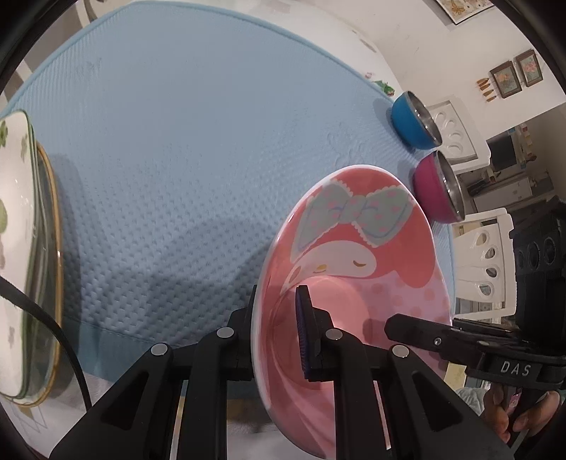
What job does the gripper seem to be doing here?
It seems to be picking up or moving a pink bowl at the table.
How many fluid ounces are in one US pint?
One US pint is 16 US fluid ounces.
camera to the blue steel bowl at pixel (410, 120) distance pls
0.279 m
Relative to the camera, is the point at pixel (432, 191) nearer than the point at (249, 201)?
no
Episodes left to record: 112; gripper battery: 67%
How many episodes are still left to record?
There are 112 episodes left to record.
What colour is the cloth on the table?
The cloth is greyish blue.
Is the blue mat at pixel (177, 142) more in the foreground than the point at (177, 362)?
no
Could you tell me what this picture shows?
A black gripper holds a bowl over a cloth-covered table, with more dishes at the edges and white chairs in the background.
